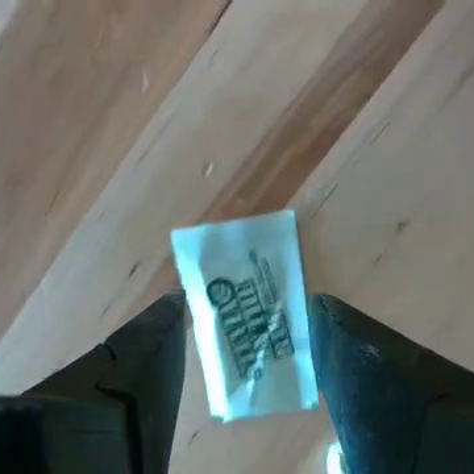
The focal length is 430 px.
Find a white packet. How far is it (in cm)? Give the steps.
Position in the image: (237, 257)
Endpoints: (232, 222), (264, 414)
Apparent size = √((264 − 232)² + (414 − 222)²) = 195 px
Physical size ≈ 6.0 cm
Depth = focal length × physical size ÷ apparent size = 430 × 6.0 ÷ 195 = 13.2 cm
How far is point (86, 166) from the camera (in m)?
0.118
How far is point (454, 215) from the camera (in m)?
0.122
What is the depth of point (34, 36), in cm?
11.0
